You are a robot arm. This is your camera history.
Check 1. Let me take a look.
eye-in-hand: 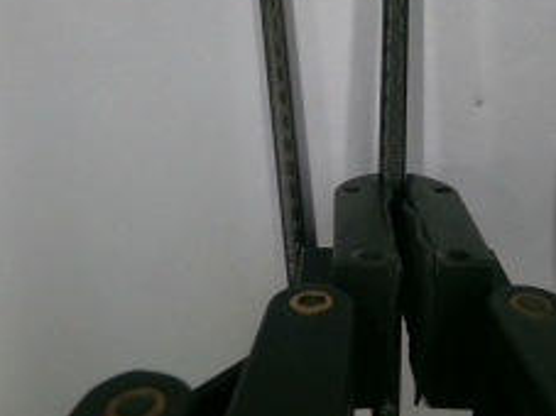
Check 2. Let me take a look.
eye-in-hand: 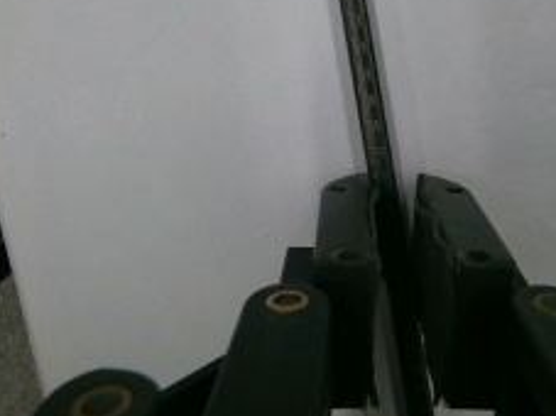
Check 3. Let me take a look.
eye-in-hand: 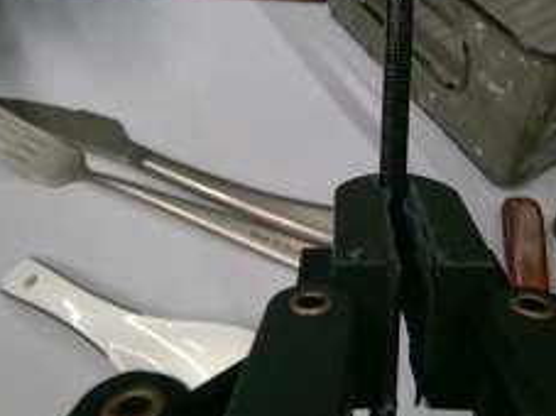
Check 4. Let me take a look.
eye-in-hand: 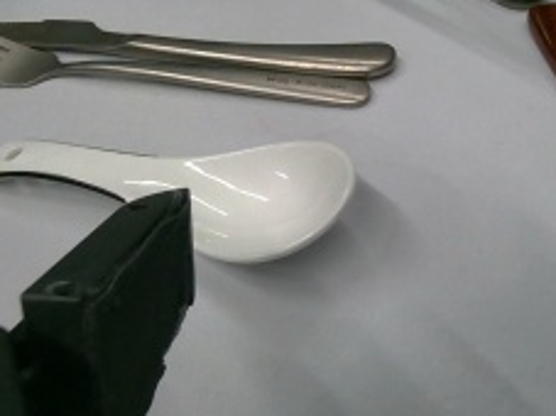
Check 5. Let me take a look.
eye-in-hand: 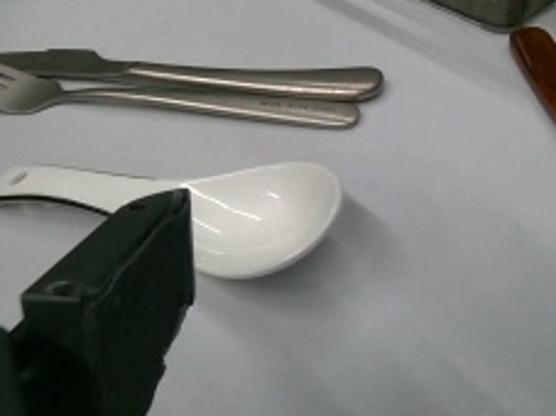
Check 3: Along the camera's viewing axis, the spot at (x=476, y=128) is 20.8 cm out.
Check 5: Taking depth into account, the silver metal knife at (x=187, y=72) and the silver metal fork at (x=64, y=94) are 5.4 cm apart.
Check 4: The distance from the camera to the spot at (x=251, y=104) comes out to 19.3 cm.
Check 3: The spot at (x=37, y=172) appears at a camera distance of 26.1 cm.
